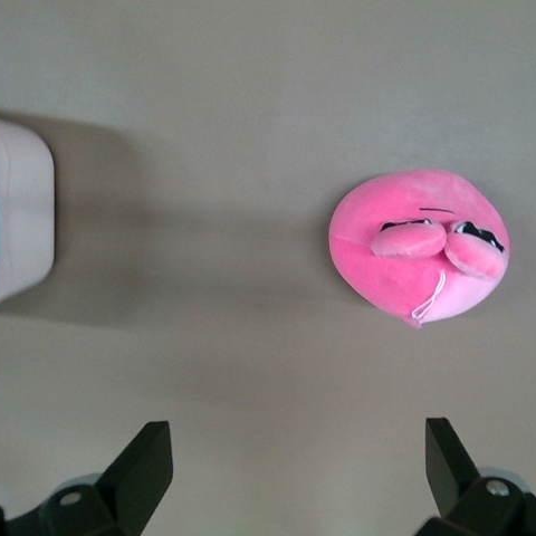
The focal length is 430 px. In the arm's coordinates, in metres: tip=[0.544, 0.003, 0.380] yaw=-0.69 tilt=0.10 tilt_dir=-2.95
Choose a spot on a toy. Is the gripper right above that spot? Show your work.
Toy: at (420, 239)
Going straight down, the gripper lands at: (335, 259)
Gap right in the picture: about 0.076 m
Gap up in the picture: about 0.047 m
Picture right, in the arm's axes = (cos(yaw), sin(yaw)) = (cos(-0.69), sin(-0.69)) = (0.771, -0.637)
Picture up, in the arm's axes = (-sin(yaw), cos(yaw)) = (0.637, 0.771)
Move = gap right * picture right + gap up * picture up = 0.076 * (0.771, -0.637) + 0.047 * (0.637, 0.771) = (0.089, -0.012) m
New position = tip + move = (0.544, 0.003) + (0.089, -0.012) = (0.633, -0.009) m
Length of the move = sqrt(0.089^2 + (-0.012)^2) = 0.090 m
Lined up (within 0.02 m)? 0.090 >= 0.02, so no
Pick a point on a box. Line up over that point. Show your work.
Box: at (12, 213)
Going straight down, the gripper lands at: (335, 259)
Gap right in the picture: about -0.321 m
Gap up in the picture: about 0.068 m
Picture right, in the arm's axes = (cos(yaw), sin(yaw)) = (cos(-0.69), sin(-0.69)) = (0.771, -0.637)
Picture up, in the arm's axes = (-sin(yaw), cos(yaw)) = (0.637, 0.771)
Move = gap right * picture right + gap up * picture up = -0.321 * (0.771, -0.637) + 0.068 * (0.637, 0.771) = (-0.204, 0.257) m
New position = tip + move = (0.544, 0.003) + (-0.204, 0.257) = (0.340, 0.260) m
Length of the move = sqrt((-0.204)^2 + 0.257^2) = 0.328 m
Already lined up (within 0.02 m)? 0.328 >= 0.02, so no
